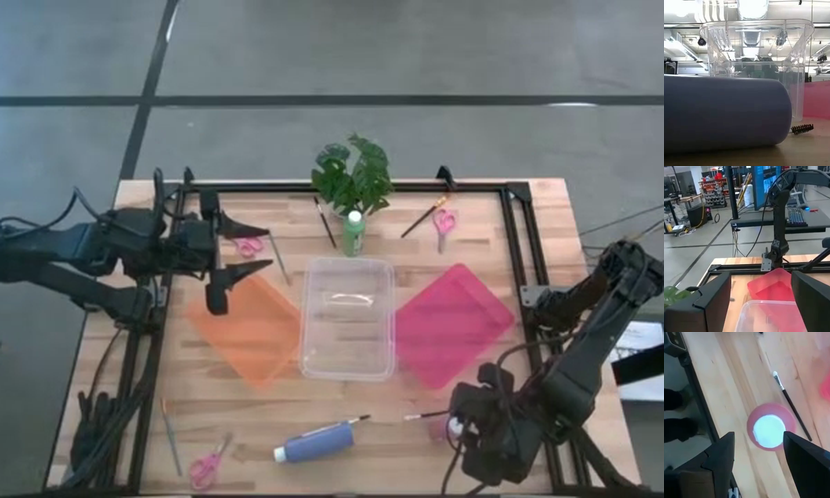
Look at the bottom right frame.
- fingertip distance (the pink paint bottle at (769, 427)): 22 mm
